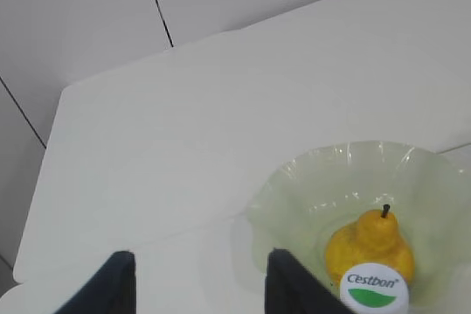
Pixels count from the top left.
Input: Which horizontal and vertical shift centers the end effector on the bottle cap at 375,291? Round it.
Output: It needs 3 inches right and 2 inches down.
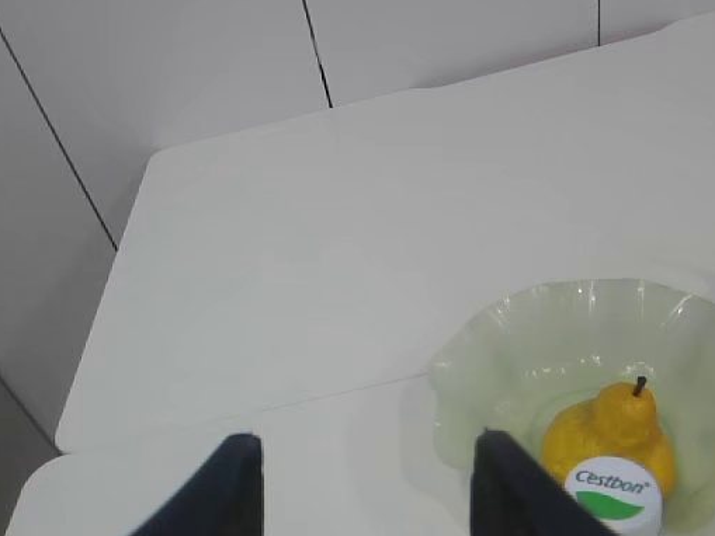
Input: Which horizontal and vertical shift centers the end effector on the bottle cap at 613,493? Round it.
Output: It needs 3 inches right and 3 inches down.
